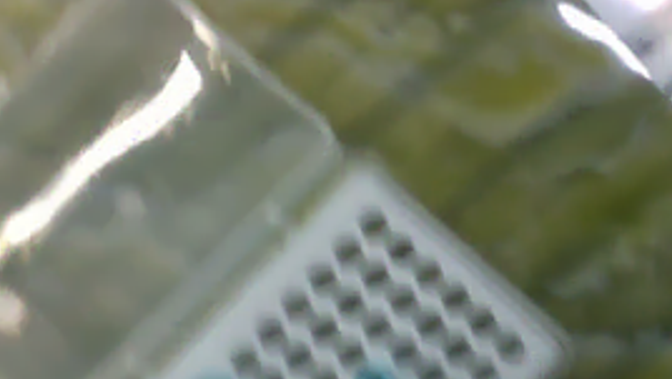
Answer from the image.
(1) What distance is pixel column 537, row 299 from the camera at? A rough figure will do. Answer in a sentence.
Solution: Looking through the camera, pixel column 537, row 299 is about 37 centimeters away.
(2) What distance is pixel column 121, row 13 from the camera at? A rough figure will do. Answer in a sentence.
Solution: Looking through the camera, pixel column 121, row 13 is about 38 centimeters away.
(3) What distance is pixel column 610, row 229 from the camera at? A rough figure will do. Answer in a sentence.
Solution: Looking through the camera, pixel column 610, row 229 is about 37 centimeters away.
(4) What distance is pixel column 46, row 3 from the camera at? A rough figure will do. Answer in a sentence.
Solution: Looking through the camera, pixel column 46, row 3 is about 38 centimeters away.
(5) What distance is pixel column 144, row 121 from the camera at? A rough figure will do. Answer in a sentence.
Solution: Looking through the camera, pixel column 144, row 121 is about 38 centimeters away.
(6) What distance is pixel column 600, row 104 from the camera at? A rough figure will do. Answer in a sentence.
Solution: Looking through the camera, pixel column 600, row 104 is about 37 centimeters away.
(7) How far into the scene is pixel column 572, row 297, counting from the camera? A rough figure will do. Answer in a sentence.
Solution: The estimated depth of pixel column 572, row 297 from the camera is 37 centimeters.
